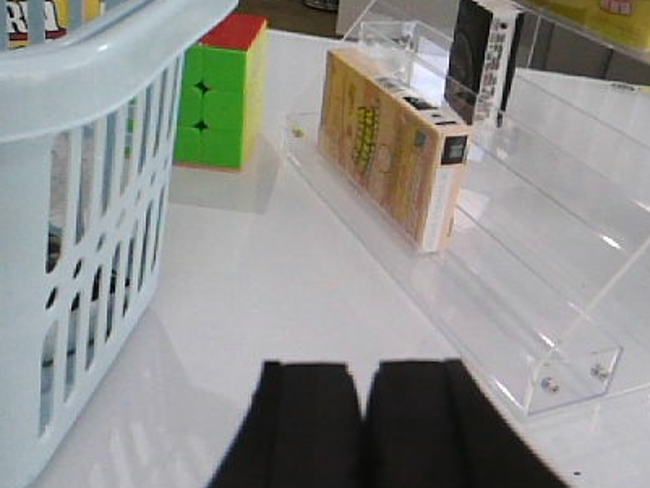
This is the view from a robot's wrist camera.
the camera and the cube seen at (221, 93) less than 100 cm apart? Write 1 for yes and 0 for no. 1
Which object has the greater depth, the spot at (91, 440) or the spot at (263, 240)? The spot at (263, 240)
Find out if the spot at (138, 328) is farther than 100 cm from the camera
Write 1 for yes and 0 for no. 0
